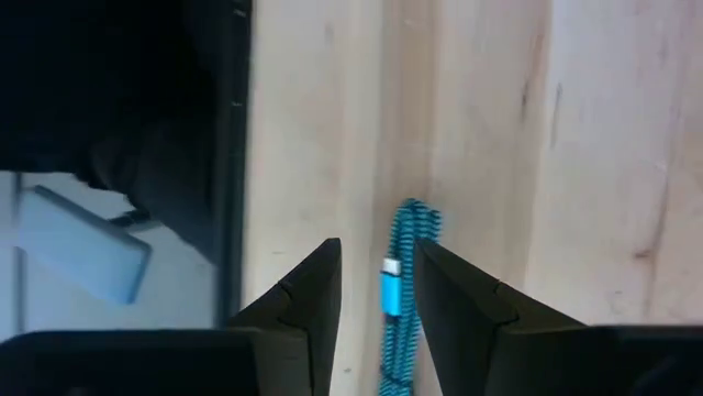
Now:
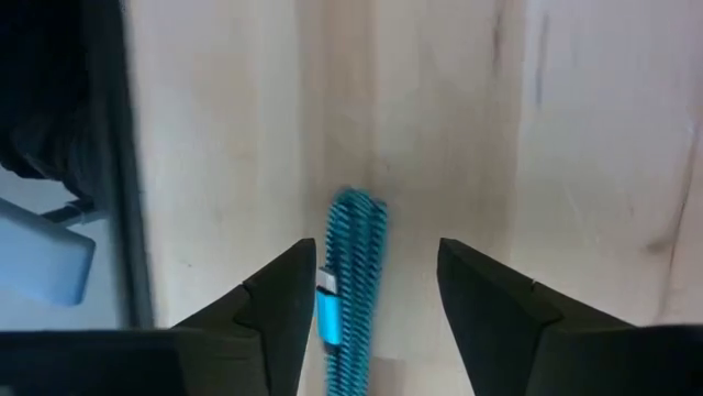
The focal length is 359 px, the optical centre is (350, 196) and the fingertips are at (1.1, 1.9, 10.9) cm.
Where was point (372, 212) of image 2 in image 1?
[428, 216]
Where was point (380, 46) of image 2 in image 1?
[438, 100]
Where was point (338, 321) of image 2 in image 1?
[399, 297]
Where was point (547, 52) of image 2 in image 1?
[561, 112]
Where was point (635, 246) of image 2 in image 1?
[625, 253]
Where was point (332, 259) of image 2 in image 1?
[395, 249]
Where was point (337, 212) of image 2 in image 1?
[401, 216]
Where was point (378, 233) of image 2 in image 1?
[432, 232]
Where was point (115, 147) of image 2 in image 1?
[230, 164]
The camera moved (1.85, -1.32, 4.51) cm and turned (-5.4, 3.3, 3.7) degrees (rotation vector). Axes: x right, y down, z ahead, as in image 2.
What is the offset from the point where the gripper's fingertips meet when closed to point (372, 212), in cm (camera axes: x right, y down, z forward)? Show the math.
In image 1: (428, 216)
Lens distortion: small
Corrected for the turn = (428, 216) rotated by (5.4, -3.3, -3.7) degrees = (407, 178)
Parallax in x = 407 - 372 = 35 px
Pixels from centre = 407 - 350 = 57 px
Depth = (focal length · move right - pixels from centre · move ahead) / parallax = (359 · 1.85 - 57 · 4.51) / 35 = (664.15 - 257.07) / 35 = 407.08 / 35 = 11.6 cm
Right of the camera = (x - centre x) · depth / focal length = (372 - 350) · 11.6 / 359 = 0.7 cm
Down from the camera = (y - centre y) · depth / focal length = (212 - 196) · 11.6 / 359 = 0.5 cm
Offset = (right, down, depth) - fingertips = (0.7, 0.5, 11.6) - (1.1, 1.9, 10.9) = (-0.4, -1.4, 0.7) cm
Would closing now pinch that exact spot? maybe
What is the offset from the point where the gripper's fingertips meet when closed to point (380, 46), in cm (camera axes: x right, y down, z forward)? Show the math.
In image 1: (438, 100)
Lens distortion: small
Corrected for the turn = (438, 100) rotated by (5.4, -3.3, -3.7) degrees = (411, 59)
Parallax in x = 411 - 380 = 31 px
Pixels from centre = 411 - 350 = 61 px
Depth = (focal length · move right - pixels from centre · move ahead) / parallax = (359 · 1.85 - 61 · 4.51) / 31 = (664.15 - 275.11) / 31 = 389.04 / 31 = 12.5 cm
Right of the camera = (x - centre x) · depth / focal length = (380 - 350) · 12.5 / 359 = 1.0 cm
Down from the camera = (y - centre y) · depth / focal length = (46 - 196) · 12.5 / 359 = -5.2 cm
Offset = (right, down, depth) - fingertips = (1.0, -5.2, 12.5) - (1.1, 1.9, 10.9) = (-0.1, -7.1, 1.6) cm
Would closing now pinch that exact spot? no
